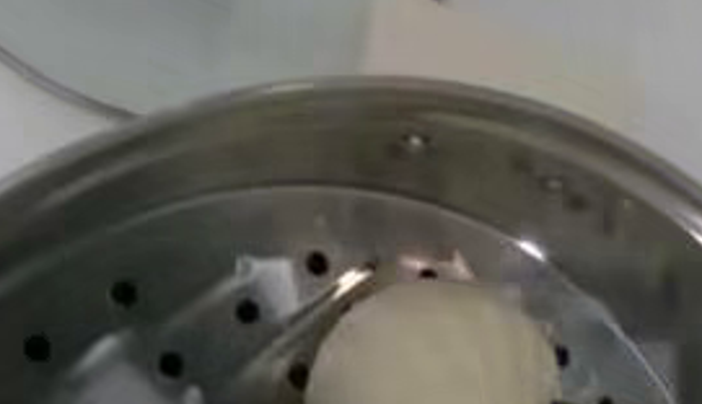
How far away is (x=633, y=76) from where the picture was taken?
49.8 centimetres

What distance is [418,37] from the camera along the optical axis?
452 millimetres

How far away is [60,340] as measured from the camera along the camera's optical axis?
8.77 inches

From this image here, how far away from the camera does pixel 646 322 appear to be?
25.4cm

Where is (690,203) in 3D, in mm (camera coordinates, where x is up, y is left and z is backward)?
(0, -87, -213)

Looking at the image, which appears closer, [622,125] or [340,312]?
[340,312]

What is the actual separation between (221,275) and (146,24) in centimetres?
20.3

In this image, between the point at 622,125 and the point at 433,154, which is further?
the point at 622,125

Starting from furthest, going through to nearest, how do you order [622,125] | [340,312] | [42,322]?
[622,125] > [340,312] > [42,322]

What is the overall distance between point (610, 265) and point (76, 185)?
0.145 metres

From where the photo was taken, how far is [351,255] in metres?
0.248

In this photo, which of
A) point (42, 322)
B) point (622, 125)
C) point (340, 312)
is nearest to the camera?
point (42, 322)

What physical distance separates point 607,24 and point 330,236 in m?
0.319

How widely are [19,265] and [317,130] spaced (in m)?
0.079

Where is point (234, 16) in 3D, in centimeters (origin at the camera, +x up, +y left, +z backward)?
(8.9, 5.6, -42.0)

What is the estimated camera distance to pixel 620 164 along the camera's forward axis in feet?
0.690

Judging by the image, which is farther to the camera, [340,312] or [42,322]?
[340,312]

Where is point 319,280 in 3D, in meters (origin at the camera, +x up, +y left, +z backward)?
(-0.023, 0.009, -0.247)

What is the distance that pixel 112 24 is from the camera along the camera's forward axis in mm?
400

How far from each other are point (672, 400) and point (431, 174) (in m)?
0.114

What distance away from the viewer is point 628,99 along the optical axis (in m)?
0.492

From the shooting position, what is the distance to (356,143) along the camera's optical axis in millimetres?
222
